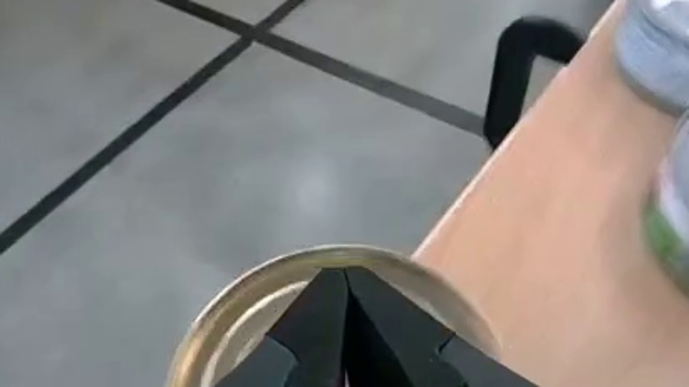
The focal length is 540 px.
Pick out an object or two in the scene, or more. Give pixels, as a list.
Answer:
- gold-lidded tin (245,332)

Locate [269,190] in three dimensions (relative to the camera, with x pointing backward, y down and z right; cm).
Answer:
(-156.0, -1.0, -22.1)

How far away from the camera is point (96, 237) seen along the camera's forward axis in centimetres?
150.8

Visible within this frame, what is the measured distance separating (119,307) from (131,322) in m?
0.061

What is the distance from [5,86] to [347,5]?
1363 millimetres

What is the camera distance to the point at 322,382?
6.1 centimetres

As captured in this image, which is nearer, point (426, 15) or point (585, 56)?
point (585, 56)

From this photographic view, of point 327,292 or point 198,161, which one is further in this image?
point 198,161

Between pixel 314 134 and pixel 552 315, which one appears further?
pixel 314 134

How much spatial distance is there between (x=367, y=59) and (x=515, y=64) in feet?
4.640

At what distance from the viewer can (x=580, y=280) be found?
0.191 m

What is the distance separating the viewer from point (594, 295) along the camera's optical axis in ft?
0.613

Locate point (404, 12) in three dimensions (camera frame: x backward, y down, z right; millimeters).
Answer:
(-2044, -672, 219)

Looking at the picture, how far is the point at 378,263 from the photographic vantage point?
12.7 cm

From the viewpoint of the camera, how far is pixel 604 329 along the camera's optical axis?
0.589 ft

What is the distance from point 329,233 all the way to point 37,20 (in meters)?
1.768

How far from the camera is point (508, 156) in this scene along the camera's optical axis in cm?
22.5

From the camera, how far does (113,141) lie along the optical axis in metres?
1.740
